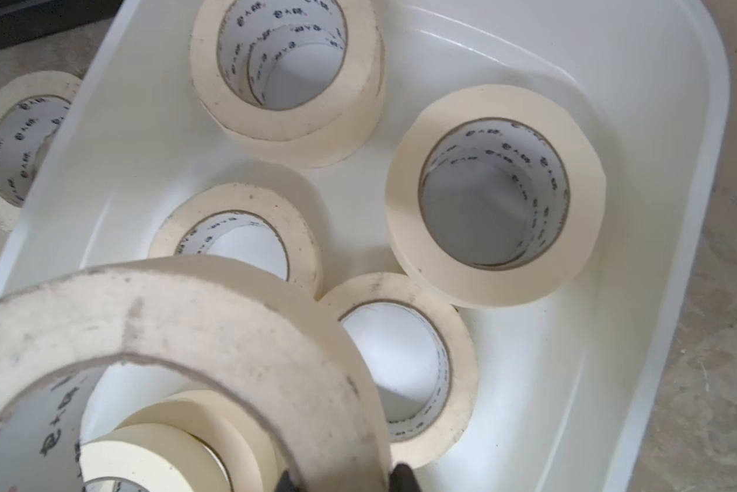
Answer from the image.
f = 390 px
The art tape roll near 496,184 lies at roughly 28.6 centimetres from the camera.
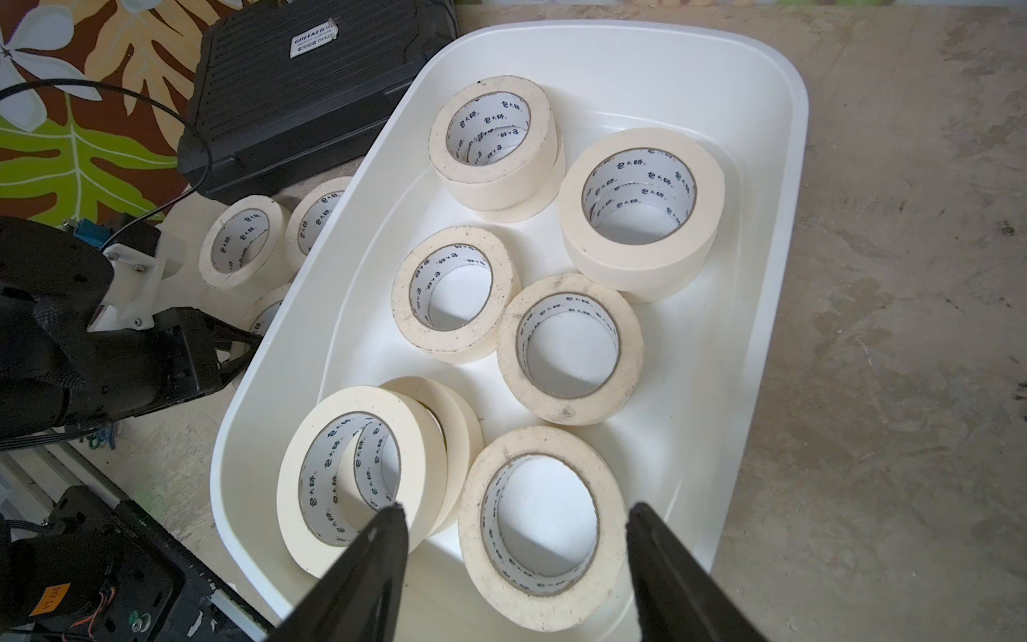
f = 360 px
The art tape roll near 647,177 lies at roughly 30.4 centimetres from the camera.
